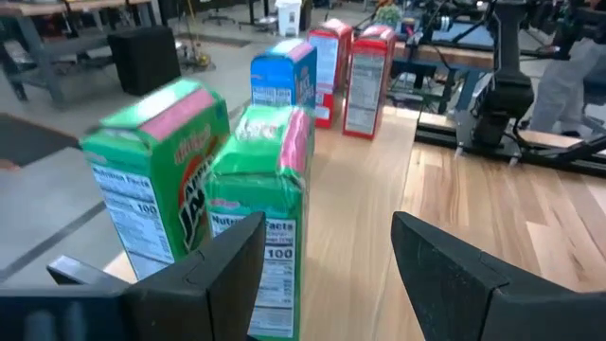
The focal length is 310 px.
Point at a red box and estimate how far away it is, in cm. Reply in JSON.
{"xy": [375, 42], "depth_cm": 33.5}
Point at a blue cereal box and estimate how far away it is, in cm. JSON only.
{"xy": [282, 67], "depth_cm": 24.9}
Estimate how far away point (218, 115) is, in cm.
19.0
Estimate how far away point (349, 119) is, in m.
0.395
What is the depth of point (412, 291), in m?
0.090
